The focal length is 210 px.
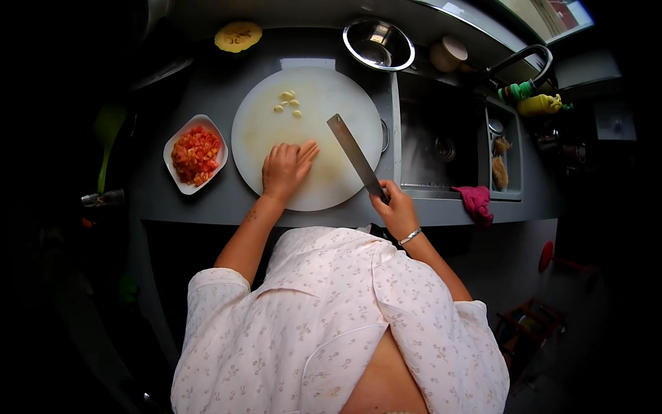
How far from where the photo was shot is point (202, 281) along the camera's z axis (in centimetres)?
27.5

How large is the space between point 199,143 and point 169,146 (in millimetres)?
110

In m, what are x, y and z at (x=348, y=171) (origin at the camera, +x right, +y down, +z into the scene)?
(0.041, -0.085, 0.500)

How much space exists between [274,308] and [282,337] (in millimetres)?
38

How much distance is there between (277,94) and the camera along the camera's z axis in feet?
1.556

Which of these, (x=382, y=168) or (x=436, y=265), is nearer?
(x=436, y=265)

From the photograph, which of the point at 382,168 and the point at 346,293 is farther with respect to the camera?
the point at 382,168

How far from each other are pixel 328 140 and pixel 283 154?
125 mm

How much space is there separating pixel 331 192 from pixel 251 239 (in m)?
0.217

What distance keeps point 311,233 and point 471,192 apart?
51.9 centimetres

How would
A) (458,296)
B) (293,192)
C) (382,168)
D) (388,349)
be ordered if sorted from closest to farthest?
1. (388,349)
2. (458,296)
3. (293,192)
4. (382,168)

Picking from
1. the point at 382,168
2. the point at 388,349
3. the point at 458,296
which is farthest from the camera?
the point at 382,168

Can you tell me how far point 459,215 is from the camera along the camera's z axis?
585 millimetres

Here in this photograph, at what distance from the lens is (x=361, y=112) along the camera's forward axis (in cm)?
49.2

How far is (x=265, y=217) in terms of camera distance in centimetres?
39.6

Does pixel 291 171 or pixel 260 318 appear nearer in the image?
pixel 260 318

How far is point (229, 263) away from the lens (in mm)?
326

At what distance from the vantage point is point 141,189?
1.554 ft

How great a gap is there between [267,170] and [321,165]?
0.130 meters

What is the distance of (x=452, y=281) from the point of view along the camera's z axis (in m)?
0.347

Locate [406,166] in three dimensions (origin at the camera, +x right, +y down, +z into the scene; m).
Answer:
(0.458, -0.243, 1.208)

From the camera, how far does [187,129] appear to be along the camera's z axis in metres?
0.444

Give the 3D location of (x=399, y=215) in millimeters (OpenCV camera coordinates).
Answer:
(129, 16, 387)
